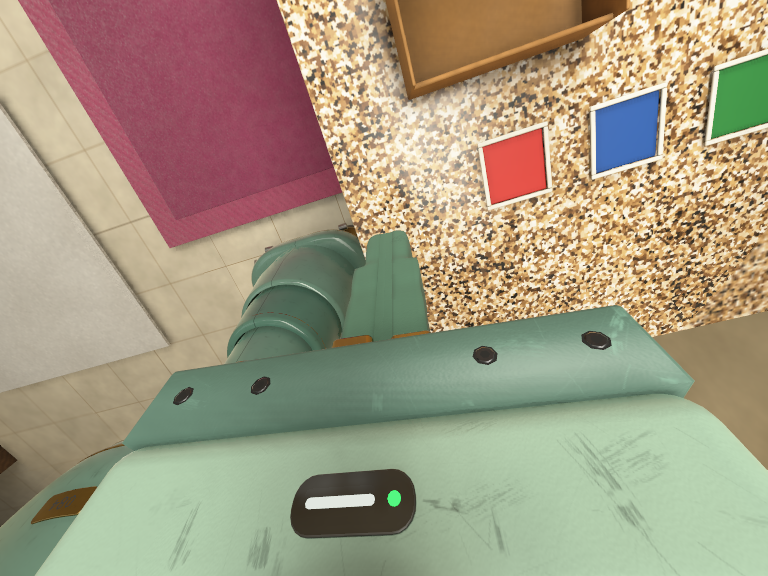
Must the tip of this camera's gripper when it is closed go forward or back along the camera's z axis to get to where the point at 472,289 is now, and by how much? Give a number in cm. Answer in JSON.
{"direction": "forward", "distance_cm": 24.1}

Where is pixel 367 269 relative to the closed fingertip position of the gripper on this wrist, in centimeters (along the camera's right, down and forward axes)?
(-1.0, 1.3, -3.2)

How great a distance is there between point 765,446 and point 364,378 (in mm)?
941

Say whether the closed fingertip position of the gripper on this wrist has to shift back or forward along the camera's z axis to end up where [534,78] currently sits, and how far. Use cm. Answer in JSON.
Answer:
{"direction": "forward", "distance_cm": 14.7}

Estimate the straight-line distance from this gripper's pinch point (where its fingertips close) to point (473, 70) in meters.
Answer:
0.228

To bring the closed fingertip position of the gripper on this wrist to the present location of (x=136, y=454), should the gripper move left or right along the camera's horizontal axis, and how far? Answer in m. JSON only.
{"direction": "left", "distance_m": 0.055}

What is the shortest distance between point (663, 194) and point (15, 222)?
6.961 feet

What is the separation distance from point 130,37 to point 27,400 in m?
2.053

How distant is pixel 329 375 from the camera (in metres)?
0.064

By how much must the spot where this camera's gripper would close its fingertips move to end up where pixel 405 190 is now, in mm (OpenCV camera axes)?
(22, -96, 191)

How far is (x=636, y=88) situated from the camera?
30.1 centimetres

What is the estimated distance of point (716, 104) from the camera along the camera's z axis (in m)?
0.303

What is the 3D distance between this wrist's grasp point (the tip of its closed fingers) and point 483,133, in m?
0.249

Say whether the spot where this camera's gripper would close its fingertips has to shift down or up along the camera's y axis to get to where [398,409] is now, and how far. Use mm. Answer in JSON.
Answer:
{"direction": "down", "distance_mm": 43}

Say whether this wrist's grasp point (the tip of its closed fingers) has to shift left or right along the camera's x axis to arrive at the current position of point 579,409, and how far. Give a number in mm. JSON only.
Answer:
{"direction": "right", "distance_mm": 28}

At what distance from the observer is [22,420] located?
1.732 meters

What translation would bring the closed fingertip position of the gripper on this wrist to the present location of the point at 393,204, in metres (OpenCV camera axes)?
(0.008, -0.081, 0.198)

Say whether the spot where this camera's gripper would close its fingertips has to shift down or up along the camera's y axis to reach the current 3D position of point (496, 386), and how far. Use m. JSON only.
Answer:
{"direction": "down", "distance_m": 0.038}

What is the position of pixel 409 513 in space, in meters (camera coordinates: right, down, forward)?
(0.004, 0.031, 0.039)

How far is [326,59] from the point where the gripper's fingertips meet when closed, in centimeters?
26.3
